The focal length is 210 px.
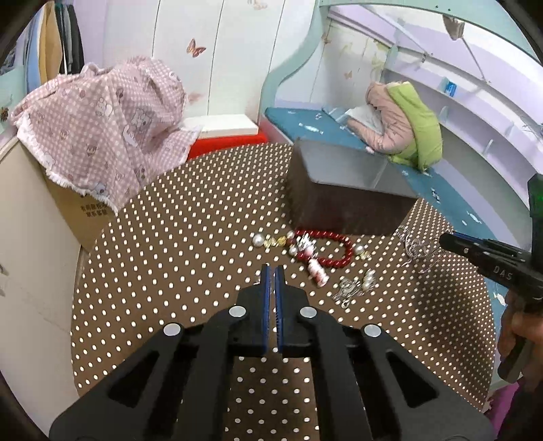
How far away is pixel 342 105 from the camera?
1580 millimetres

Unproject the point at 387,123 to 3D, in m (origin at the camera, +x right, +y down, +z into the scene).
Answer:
(0.740, -0.611, 1.087)

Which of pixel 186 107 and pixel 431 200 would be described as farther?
pixel 186 107

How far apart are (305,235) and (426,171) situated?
1.54m

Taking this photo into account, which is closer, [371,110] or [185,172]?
[185,172]

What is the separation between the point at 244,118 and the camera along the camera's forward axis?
4.234 feet

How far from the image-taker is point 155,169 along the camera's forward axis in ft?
2.60

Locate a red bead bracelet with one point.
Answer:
(334,252)

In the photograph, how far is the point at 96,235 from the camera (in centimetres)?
74.3

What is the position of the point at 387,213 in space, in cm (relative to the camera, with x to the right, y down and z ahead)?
(13.1, -0.6, 21.1)

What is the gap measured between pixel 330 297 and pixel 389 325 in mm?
69

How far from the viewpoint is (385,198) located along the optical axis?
194 millimetres

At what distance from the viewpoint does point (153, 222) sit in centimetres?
19.9

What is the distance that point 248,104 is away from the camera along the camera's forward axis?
52.45 inches

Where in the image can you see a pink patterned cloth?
[101,122]

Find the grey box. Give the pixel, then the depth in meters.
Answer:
(343, 190), 0.184 meters

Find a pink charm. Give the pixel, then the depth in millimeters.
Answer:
(317, 269), 179 millimeters

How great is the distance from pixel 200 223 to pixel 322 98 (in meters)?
1.69

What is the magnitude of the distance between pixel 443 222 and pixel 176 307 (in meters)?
0.43

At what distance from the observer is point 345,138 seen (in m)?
1.23

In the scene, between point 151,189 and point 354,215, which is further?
point 151,189

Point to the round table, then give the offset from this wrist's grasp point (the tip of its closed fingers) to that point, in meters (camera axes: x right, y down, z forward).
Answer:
(176, 244), offset (-0.093, -0.009, 0.057)
